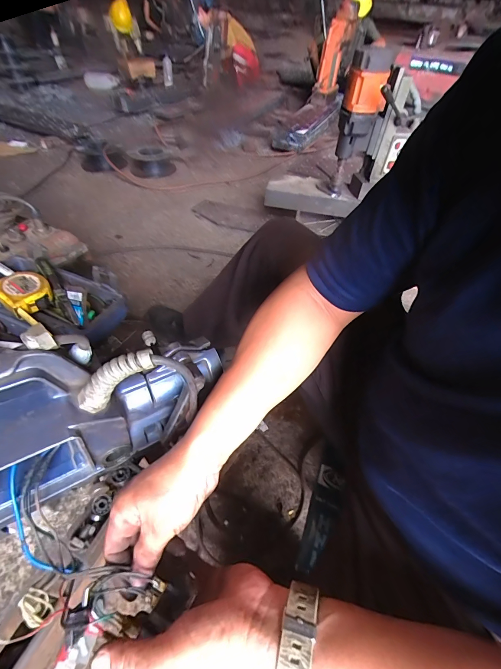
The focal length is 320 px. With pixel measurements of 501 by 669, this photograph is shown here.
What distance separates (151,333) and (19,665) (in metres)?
0.688

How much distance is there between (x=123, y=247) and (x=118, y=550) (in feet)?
3.877

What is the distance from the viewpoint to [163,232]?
1.374 meters

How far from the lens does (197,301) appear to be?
77.1 cm

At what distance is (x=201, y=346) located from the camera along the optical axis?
0.398 m

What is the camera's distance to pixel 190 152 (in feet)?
6.785

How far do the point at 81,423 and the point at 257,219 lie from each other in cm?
133.2

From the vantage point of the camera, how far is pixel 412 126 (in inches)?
42.75

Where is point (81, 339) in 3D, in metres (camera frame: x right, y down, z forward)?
(-0.162, 0.005, 0.304)

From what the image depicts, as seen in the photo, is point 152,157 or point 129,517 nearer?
point 129,517

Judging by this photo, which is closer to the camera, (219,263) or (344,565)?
(344,565)

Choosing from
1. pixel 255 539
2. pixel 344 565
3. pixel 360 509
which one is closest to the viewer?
pixel 344 565

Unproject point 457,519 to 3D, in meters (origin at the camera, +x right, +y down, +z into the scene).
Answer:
(0.148, 0.133, 0.227)

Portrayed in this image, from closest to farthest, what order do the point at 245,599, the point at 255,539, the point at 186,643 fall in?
the point at 186,643
the point at 245,599
the point at 255,539

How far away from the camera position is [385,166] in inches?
46.27

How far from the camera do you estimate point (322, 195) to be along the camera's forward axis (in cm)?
128.3

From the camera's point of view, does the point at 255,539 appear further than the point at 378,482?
Yes

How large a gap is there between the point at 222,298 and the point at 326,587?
518mm

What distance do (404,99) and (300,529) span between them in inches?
50.16

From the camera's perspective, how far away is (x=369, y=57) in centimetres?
93.7

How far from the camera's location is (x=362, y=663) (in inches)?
8.34

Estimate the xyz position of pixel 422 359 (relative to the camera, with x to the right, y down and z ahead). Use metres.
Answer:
(0.145, 0.021, 0.268)

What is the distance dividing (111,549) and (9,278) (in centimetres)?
44.8
